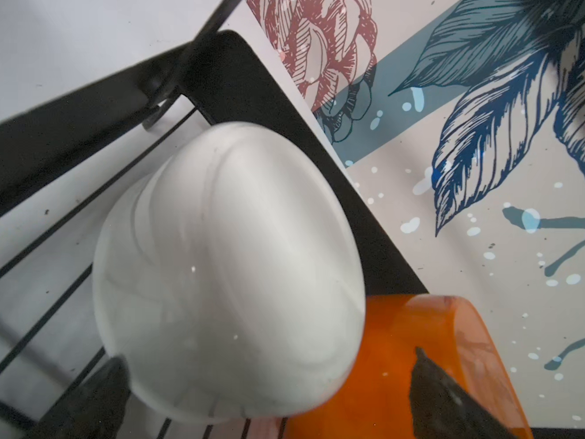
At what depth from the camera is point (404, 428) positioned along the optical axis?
0.125 metres

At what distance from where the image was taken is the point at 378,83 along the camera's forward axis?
0.374 m

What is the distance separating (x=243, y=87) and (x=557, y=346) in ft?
1.715

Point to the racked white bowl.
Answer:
(224, 271)

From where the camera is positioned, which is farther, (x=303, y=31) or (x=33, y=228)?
(x=303, y=31)

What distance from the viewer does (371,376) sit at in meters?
0.136

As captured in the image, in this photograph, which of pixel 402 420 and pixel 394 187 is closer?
pixel 402 420

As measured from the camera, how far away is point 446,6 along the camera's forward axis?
1.056 ft

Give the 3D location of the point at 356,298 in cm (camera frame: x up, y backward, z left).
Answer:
(-3.0, -12.8, -2.6)

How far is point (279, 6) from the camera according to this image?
370mm

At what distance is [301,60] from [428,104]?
0.167m

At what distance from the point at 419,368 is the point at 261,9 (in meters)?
0.419

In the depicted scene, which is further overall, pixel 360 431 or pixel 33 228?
pixel 360 431

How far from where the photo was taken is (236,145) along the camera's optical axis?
0.105 metres

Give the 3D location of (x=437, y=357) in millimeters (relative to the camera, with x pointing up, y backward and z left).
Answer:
(-51, -128, -57)

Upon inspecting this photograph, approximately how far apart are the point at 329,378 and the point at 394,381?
4.4 centimetres

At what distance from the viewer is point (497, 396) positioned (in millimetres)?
145

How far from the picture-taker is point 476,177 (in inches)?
15.16
